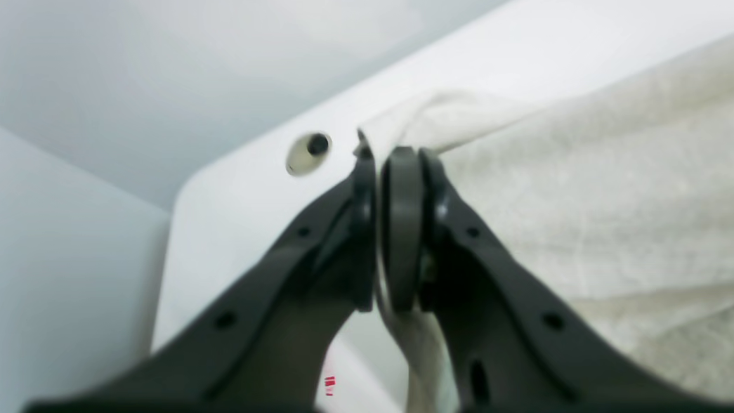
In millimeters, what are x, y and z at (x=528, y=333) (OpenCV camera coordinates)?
(26, 20, 60)

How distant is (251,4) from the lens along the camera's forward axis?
457 mm

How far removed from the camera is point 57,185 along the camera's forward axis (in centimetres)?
60.3

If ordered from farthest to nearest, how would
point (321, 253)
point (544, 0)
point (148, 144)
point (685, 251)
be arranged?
point (148, 144), point (544, 0), point (685, 251), point (321, 253)

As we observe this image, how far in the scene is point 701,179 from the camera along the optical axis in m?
0.224

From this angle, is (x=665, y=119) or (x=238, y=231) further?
(x=238, y=231)

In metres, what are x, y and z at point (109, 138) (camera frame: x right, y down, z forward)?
(-0.382, -0.103, 0.592)

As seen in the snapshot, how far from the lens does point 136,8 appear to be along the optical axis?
44.8 cm

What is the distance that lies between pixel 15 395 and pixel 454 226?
65.8cm

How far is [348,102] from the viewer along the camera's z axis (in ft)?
1.612

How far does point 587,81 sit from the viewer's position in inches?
12.82

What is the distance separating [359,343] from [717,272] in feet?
0.821

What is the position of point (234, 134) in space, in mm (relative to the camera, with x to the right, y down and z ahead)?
(-205, -112, 606)

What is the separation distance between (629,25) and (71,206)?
769 millimetres

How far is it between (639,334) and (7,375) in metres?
0.683

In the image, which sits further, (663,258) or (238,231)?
(238,231)

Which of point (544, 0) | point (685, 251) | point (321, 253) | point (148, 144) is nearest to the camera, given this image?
point (321, 253)

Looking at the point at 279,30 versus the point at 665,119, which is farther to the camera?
the point at 279,30

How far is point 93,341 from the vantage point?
23.44 inches

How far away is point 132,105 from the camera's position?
0.550 m

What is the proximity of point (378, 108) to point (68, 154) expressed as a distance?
19.35 inches

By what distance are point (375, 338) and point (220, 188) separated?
331 mm

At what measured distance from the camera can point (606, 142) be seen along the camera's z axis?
258mm
